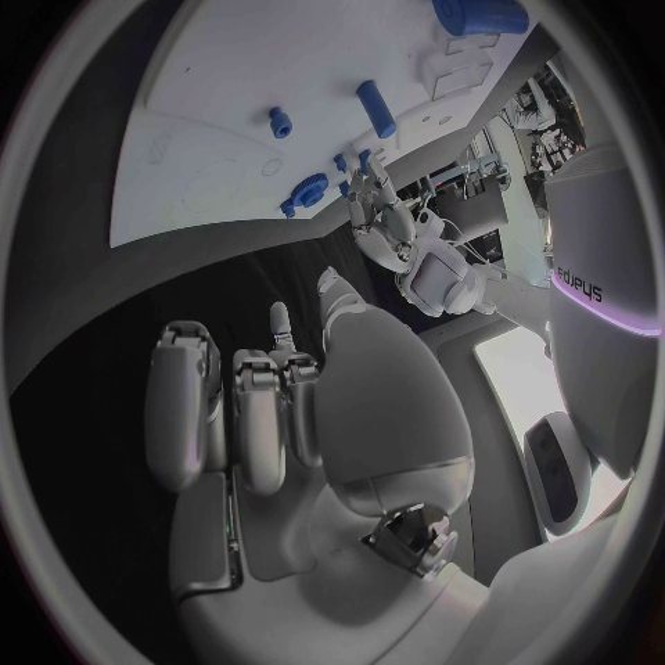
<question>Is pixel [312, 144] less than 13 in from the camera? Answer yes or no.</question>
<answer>Yes.</answer>
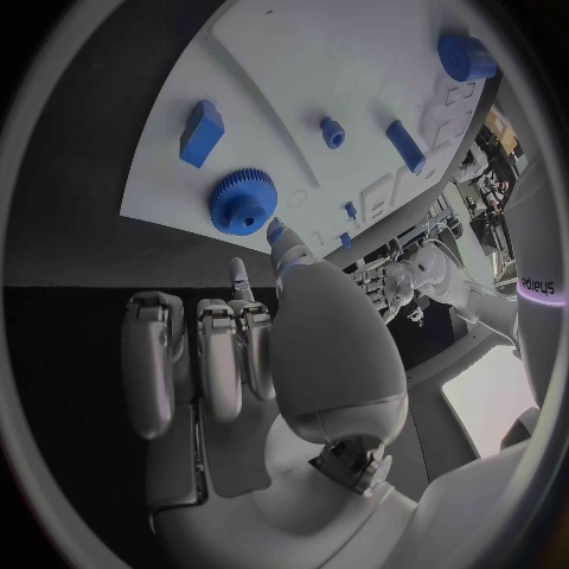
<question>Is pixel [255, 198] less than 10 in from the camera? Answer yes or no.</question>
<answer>Yes.</answer>
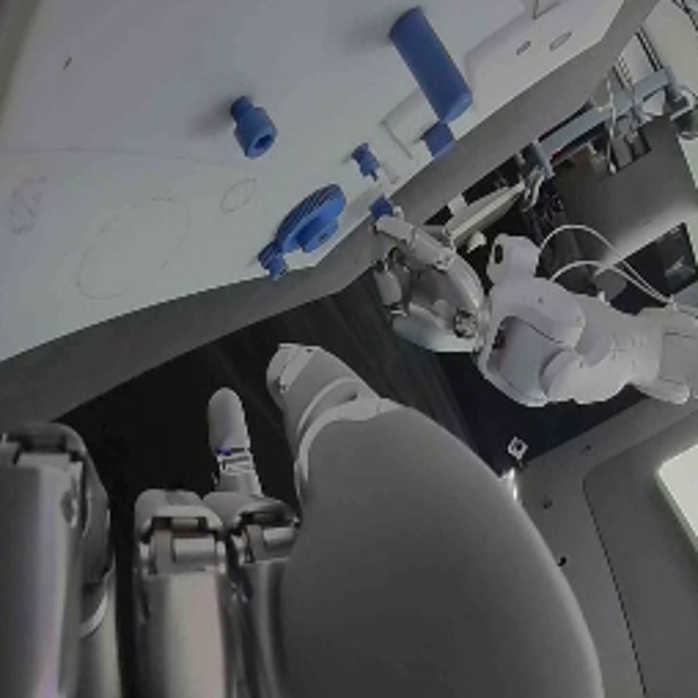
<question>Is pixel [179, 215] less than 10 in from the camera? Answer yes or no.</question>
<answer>Yes.</answer>
